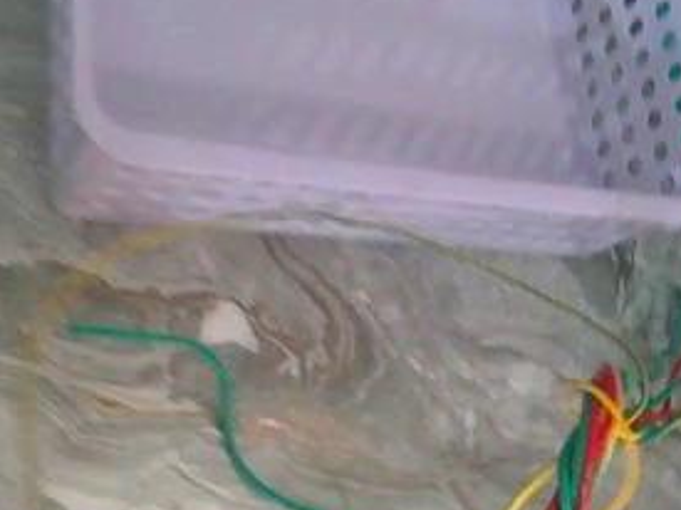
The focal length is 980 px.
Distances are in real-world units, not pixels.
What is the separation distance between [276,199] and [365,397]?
90 mm

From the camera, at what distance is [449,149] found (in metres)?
0.418

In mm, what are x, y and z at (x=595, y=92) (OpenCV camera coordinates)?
(117, -74, 445)

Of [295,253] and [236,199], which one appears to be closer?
[236,199]

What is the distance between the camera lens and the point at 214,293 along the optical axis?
34.9cm

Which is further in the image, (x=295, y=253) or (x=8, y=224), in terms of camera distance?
(x=295, y=253)

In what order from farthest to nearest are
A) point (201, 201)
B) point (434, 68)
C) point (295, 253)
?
point (434, 68)
point (295, 253)
point (201, 201)

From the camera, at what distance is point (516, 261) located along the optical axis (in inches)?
16.46

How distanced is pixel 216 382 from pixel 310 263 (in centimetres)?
6.1

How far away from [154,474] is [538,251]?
0.190 meters

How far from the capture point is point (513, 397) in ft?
1.294

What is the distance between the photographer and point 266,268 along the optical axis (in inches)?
14.26

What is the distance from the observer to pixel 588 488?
0.386 m

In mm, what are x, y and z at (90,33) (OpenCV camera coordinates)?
(-68, -60, 268)

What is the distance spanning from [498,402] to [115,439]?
156 millimetres

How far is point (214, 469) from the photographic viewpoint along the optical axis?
328mm

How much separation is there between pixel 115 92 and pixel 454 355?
0.537ft

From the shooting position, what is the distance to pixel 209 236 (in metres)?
0.356

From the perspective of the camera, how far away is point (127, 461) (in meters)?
0.316

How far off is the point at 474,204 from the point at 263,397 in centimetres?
10.2

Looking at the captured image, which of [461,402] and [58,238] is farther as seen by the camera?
[461,402]

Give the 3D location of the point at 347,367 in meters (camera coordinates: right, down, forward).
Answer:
(0.003, 0.043, 0.364)

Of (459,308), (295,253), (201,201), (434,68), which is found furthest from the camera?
(434,68)
